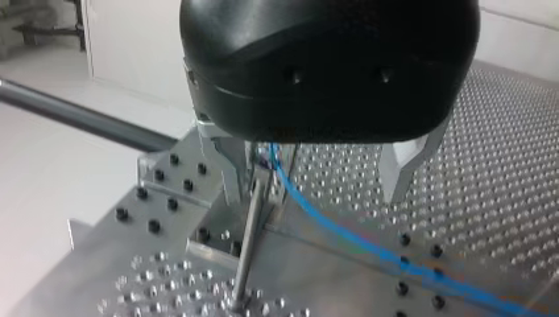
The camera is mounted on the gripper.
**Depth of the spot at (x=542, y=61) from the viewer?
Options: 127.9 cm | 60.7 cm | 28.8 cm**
127.9 cm

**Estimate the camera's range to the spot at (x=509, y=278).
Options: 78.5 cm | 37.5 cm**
37.5 cm

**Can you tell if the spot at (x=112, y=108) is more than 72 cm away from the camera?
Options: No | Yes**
Yes

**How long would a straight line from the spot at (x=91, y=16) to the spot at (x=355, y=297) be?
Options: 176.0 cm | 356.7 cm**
176.0 cm

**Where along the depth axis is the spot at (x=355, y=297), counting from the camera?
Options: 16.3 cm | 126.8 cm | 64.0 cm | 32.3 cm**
32.3 cm

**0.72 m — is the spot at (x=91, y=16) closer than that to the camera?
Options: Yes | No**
No

